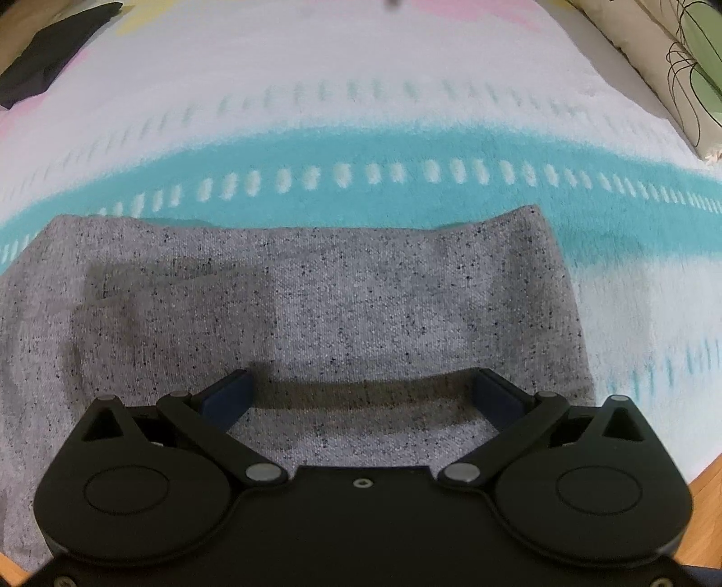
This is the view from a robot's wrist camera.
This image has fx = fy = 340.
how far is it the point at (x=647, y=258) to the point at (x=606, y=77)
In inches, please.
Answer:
roughly 10.4 in
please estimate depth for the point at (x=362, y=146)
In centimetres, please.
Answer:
20.4 cm, roughly.
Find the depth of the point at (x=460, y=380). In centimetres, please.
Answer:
It's about 14.1 cm away.
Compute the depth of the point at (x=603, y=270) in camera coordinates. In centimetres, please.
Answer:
18.7 cm or so.
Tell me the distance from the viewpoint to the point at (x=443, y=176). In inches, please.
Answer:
Around 7.9 in.
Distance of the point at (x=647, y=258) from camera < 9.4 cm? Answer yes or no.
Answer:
no
